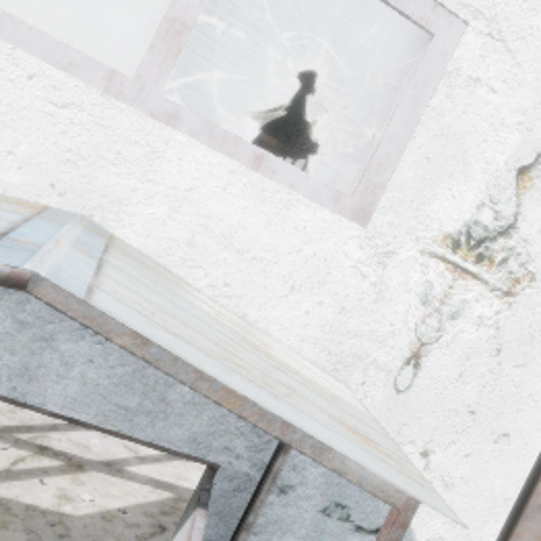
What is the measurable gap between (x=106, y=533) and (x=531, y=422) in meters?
4.65

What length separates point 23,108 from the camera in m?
3.42

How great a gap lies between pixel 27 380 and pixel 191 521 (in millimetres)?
1090

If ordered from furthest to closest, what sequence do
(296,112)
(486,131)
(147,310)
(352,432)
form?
(296,112) > (486,131) > (352,432) > (147,310)

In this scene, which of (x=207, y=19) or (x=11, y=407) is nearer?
(x=11, y=407)

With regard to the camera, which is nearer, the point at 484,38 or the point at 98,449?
the point at 484,38

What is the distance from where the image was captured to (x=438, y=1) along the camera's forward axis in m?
3.63

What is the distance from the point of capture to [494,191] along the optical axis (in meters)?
3.88

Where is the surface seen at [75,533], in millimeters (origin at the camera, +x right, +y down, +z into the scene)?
(-1789, 2537, 6846)

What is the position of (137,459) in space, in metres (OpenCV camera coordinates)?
(-1.61, 2.43, 8.97)

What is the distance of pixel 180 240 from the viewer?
364cm

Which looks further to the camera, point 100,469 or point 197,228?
point 100,469

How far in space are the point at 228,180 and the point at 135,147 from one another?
48 centimetres

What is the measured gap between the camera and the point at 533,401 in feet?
13.7

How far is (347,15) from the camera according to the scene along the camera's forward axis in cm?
1045

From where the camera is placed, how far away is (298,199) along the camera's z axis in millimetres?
3700

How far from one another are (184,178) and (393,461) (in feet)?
5.96

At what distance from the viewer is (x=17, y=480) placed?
7406 millimetres

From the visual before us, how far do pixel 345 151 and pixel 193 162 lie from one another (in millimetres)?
8288

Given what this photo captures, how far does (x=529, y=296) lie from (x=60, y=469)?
590 centimetres

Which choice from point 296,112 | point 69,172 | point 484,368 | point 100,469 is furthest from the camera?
point 296,112

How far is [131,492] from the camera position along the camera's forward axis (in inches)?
317

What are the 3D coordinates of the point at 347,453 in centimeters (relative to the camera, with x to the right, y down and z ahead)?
(28, 64, 228)
